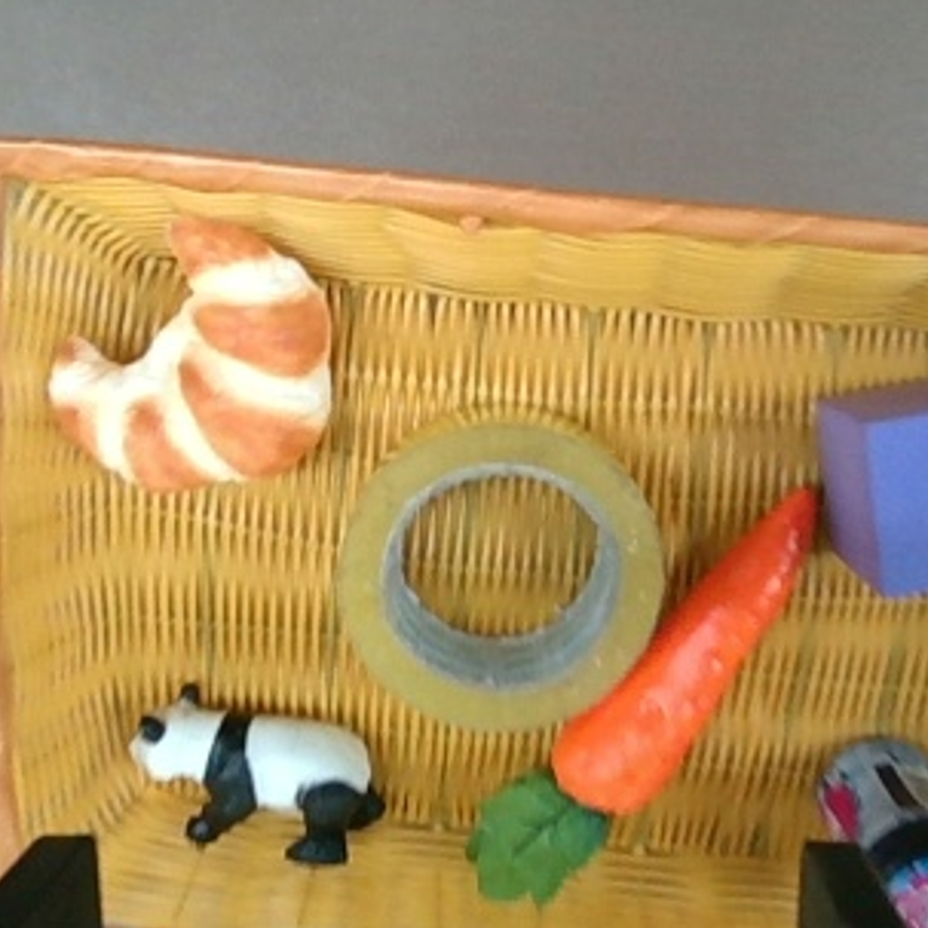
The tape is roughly 4.4 inches across.
